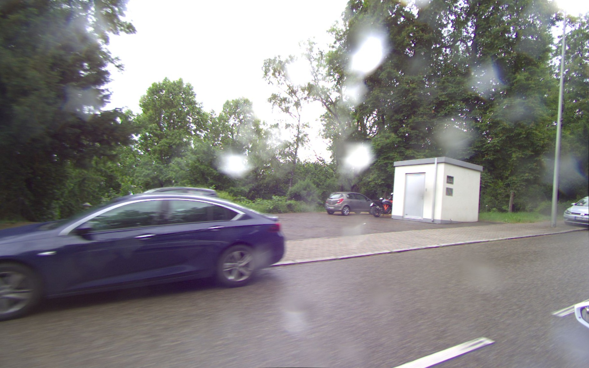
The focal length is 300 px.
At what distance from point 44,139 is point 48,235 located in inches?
269

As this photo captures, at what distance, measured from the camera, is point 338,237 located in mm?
9371

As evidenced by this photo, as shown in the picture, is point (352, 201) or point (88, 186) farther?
point (88, 186)

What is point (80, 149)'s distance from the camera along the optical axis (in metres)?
11.5

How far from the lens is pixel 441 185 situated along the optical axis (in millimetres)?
14302

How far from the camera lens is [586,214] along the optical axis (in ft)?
46.4

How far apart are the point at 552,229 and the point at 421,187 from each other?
531cm

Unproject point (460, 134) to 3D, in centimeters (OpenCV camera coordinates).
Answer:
(1059, -323, 1952)

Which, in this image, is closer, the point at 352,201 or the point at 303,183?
the point at 352,201

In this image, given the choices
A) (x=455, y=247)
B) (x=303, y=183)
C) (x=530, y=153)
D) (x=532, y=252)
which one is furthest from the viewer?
(x=303, y=183)

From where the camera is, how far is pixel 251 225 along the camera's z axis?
5.09m

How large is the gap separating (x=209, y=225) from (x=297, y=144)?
79.0 feet

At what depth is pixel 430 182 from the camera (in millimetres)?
14701

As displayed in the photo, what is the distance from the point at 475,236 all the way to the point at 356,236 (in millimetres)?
4108

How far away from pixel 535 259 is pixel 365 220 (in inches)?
284

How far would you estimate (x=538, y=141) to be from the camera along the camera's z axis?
18.4m

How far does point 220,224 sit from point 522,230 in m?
12.4

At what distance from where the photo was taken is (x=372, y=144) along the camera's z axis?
21766 mm

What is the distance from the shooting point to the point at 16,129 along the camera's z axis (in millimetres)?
8180

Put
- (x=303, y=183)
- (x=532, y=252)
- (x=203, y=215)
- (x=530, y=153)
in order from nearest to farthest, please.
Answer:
1. (x=203, y=215)
2. (x=532, y=252)
3. (x=530, y=153)
4. (x=303, y=183)

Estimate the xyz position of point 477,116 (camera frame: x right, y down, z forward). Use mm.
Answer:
(11737, -4319, 19571)

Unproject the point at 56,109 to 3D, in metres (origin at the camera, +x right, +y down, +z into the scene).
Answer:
(-7.93, -2.45, 9.99)

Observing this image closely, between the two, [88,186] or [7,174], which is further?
[88,186]
